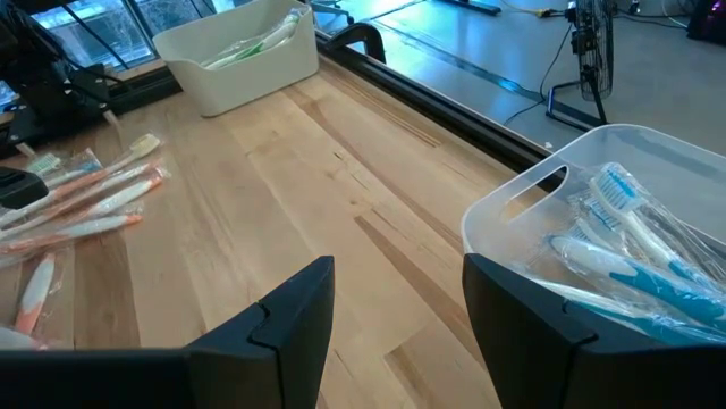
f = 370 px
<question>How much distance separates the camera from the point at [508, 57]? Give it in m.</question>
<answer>Looks like 2.288 m.</answer>
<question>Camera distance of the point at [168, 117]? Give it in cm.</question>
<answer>Its depth is about 49.6 cm.</answer>
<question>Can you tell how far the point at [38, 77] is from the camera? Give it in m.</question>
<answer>Approximately 0.463 m.</answer>
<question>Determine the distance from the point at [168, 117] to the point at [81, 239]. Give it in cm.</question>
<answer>approx 21.4 cm</answer>
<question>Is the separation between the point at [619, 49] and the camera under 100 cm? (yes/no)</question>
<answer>No</answer>
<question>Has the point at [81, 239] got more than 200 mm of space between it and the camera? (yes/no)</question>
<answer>Yes</answer>
